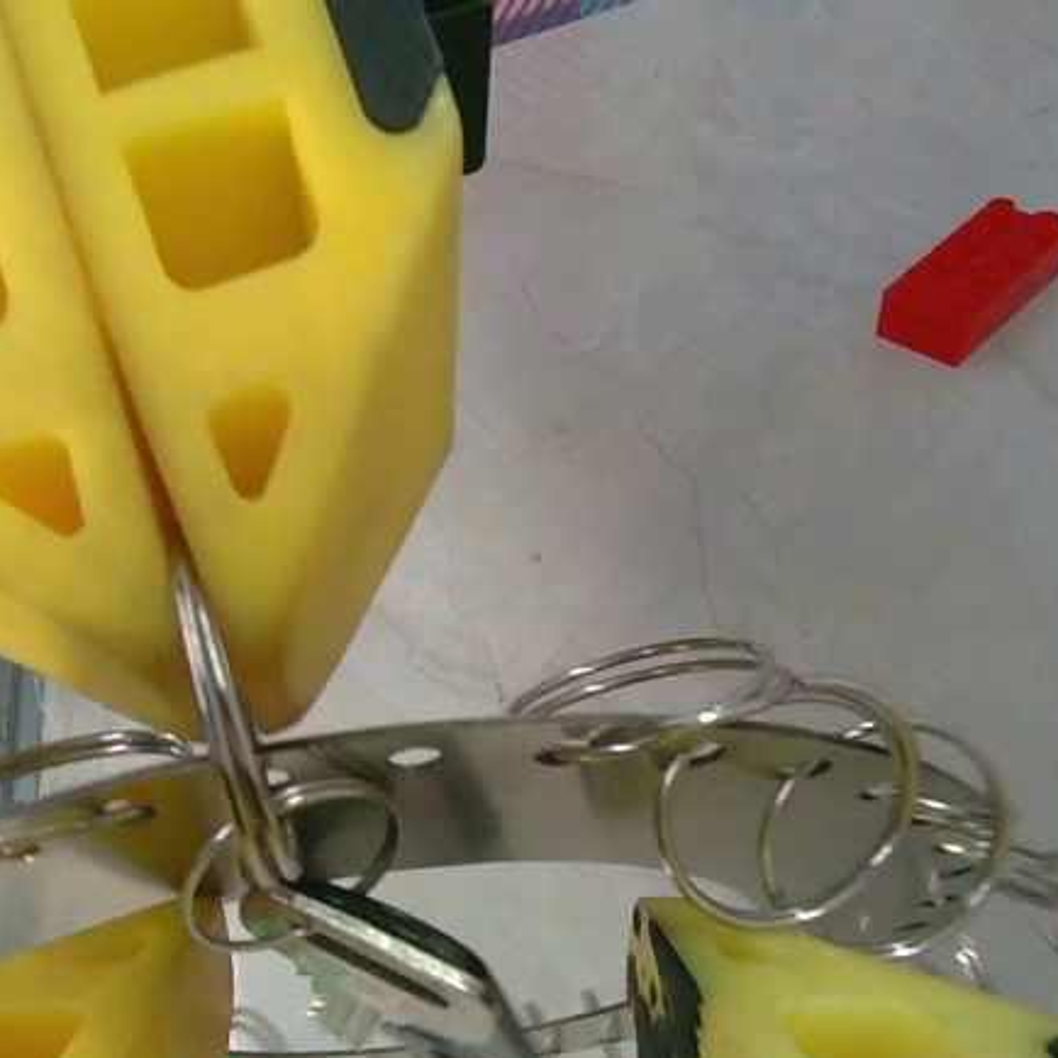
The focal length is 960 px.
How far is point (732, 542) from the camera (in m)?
0.305
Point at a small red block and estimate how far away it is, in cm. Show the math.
Pixel: (973, 281)
Endpoints: (902, 345), (1053, 210)
Size in the image = √((1053 - 902)² + (345 - 210)²) = 203 px
Physical size ≈ 6.8 cm
Distance = focal length × physical size / size in the image = 960 × 6.8 / 203 = 32.2 cm
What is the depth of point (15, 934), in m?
0.094
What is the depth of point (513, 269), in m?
0.419
